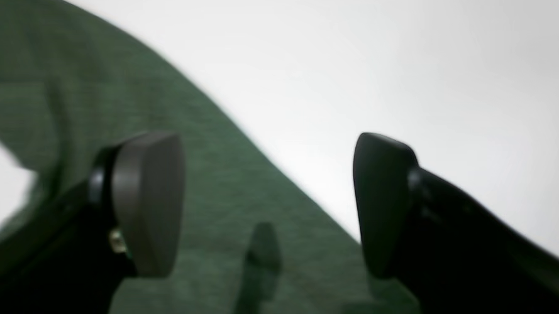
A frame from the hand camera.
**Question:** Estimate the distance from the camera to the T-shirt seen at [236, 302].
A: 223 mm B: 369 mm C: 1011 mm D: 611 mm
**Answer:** A: 223 mm

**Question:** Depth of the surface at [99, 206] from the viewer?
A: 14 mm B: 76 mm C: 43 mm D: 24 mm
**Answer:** B: 76 mm

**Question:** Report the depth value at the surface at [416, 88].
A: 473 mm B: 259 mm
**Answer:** B: 259 mm

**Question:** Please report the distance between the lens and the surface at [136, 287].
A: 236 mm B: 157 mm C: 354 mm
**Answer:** A: 236 mm

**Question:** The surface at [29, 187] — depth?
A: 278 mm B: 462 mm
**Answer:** A: 278 mm

